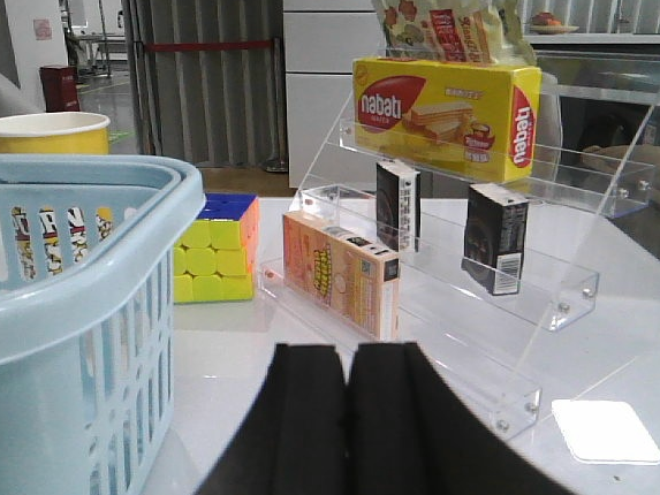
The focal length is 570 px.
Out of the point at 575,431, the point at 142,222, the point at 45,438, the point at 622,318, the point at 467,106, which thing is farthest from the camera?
the point at 622,318

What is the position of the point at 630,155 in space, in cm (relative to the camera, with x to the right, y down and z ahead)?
(20.2, -6.2, 38.0)

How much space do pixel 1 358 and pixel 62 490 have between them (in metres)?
0.090

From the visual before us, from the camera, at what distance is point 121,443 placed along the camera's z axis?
0.301 metres

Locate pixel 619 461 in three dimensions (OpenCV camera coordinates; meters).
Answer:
(0.190, 0.140, 0.379)

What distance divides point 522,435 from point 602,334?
0.586ft

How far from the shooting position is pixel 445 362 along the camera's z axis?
1.591ft

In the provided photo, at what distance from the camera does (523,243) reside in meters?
0.417

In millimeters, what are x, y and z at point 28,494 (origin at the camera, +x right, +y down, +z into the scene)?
(-123, 100, 237)

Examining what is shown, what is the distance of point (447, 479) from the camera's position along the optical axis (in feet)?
0.241

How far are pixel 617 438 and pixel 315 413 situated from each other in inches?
15.04

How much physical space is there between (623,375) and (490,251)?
6.37 inches

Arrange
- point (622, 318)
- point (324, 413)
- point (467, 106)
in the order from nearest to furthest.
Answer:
point (324, 413) < point (467, 106) < point (622, 318)

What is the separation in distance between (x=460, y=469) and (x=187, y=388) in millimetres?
411

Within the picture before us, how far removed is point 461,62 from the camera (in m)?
0.499

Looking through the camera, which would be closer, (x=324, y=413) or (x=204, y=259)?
(x=324, y=413)

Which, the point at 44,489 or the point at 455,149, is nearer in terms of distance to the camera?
the point at 44,489

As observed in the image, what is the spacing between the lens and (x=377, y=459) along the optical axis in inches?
3.25

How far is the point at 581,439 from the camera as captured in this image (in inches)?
15.65

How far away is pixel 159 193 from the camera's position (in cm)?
31.2

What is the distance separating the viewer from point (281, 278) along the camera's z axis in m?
0.608

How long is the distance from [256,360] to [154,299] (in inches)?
7.19
